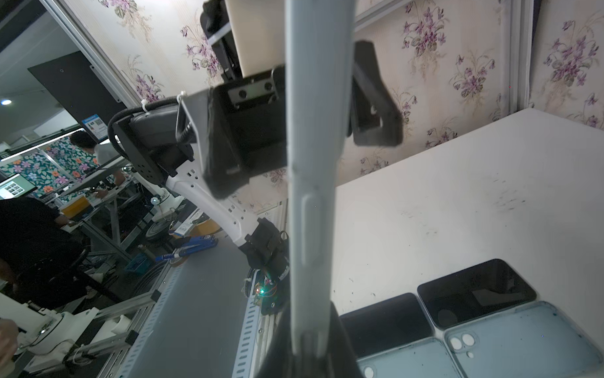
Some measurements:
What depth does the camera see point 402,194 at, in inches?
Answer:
That's 22.9in.
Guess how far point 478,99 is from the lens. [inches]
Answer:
That's 26.0in.
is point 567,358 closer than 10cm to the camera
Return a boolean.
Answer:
False
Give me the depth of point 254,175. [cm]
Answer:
Its depth is about 18.1cm.
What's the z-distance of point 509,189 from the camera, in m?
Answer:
Roughly 0.454m.
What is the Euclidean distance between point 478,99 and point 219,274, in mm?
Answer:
Around 935mm, point to point.
